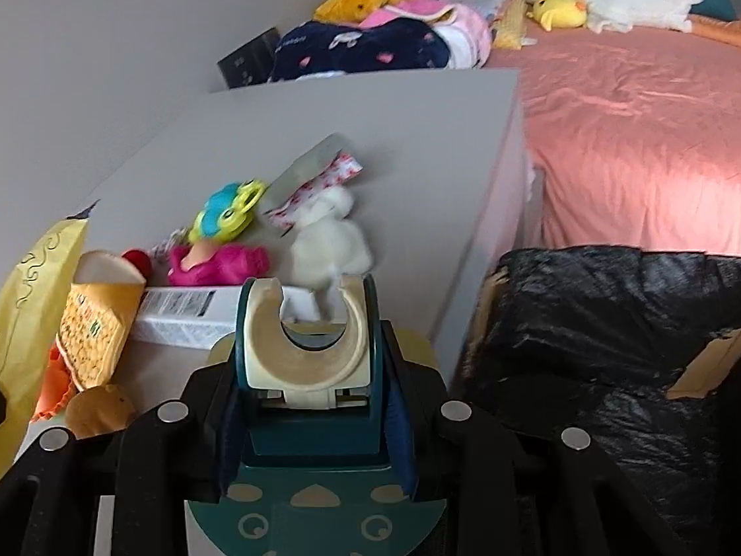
Prompt: Looking at the picture, what's the actual width of the white plush located at x=331, y=246?
(1) 25 millimeters
(2) 67 millimeters
(3) 41 millimeters
Response: (3) 41 millimeters

Prompt: Find the real distance, not the image one, between the white plush located at x=331, y=246 and the yellow snack bag located at x=18, y=330.
(1) 165 millimeters
(2) 110 millimeters
Response: (1) 165 millimeters

Prompt: Is the yellow snack bag located at x=18, y=330 or the white plush located at x=331, y=246 the nearer one?
(1) the yellow snack bag
(2) the white plush
Response: (1) the yellow snack bag

